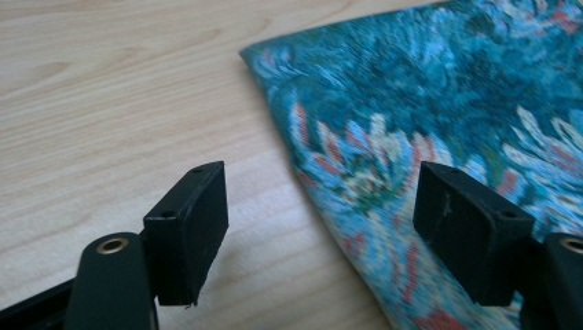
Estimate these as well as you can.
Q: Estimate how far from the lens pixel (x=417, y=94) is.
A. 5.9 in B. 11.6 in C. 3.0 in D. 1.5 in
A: A.
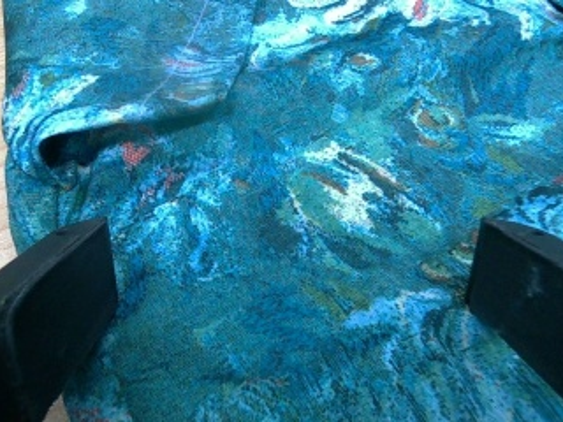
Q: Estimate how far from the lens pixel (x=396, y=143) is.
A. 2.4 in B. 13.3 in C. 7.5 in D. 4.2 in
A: D.
